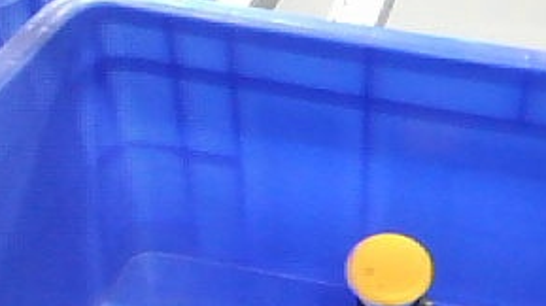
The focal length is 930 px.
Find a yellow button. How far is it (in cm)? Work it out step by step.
Position in the image: (388, 271)
Endpoints: (346, 271), (433, 271)
Apparent size = 433 - 346 = 87 px
True size ≈ 3.8 cm
Distance from the camera = focal length · true size / apparent size = 930 · 3.8 / 87 = 40.6 cm
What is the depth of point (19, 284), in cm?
40.4
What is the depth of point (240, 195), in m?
0.473
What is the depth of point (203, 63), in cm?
42.7
